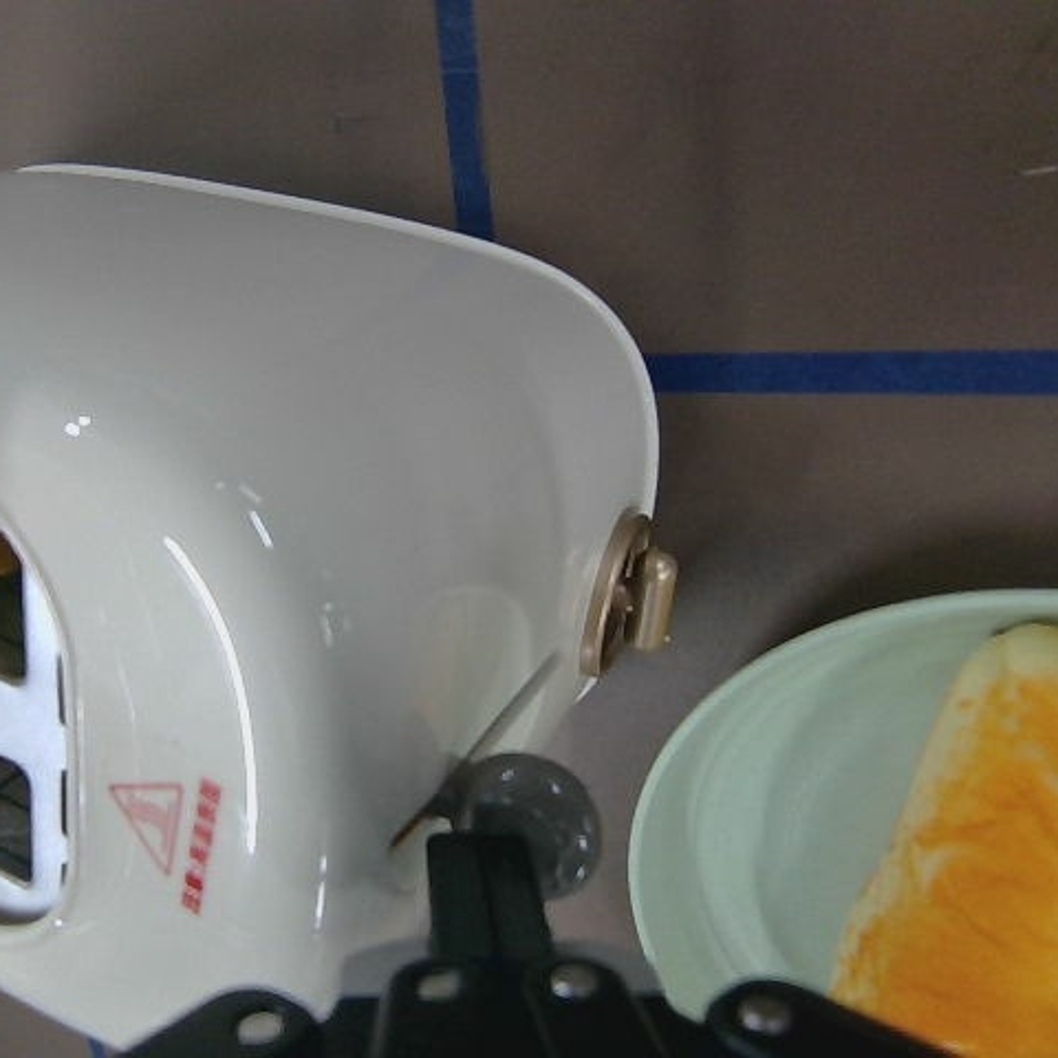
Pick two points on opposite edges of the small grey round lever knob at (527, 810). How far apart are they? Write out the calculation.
Real size ≈ 2.4 cm
Endpoints: (469, 764), (595, 865)
Size in pixels = √((595 − 469)² + (865 − 764)²) = 161 px
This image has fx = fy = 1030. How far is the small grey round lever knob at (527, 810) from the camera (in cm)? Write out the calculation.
Depth = focal length × real size ÷ size in pixels = 1030 × 2.4 ÷ 161 = 15.4 cm
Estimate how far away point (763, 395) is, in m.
0.250
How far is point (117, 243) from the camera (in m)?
0.197
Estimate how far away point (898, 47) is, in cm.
21.1
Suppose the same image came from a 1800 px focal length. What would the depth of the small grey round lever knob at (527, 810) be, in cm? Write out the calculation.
Depth = focal length × real size ÷ size in pixels = 1800 × 2.4 ÷ 161 = 26.8 cm
